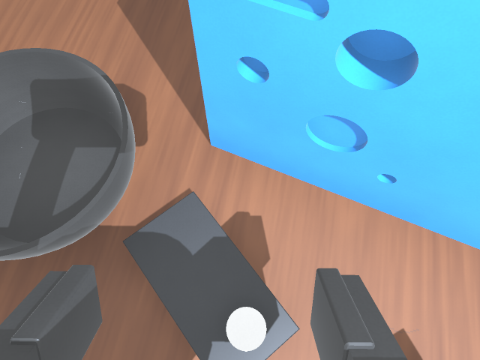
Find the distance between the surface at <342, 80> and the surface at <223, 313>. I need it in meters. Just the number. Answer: 0.12
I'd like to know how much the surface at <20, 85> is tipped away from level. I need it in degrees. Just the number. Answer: 74
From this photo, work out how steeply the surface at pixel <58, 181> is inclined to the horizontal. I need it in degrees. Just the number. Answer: 0
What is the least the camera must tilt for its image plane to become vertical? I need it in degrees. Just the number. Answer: 69
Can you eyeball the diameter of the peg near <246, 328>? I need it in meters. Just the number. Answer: 0.02
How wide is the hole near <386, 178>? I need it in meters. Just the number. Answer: 0.01
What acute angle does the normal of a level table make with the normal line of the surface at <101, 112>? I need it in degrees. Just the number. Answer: 59
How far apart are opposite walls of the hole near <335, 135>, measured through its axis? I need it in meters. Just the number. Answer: 0.03
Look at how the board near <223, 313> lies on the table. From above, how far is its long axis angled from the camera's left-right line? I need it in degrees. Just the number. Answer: 52
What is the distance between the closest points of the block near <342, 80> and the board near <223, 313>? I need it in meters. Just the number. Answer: 0.04
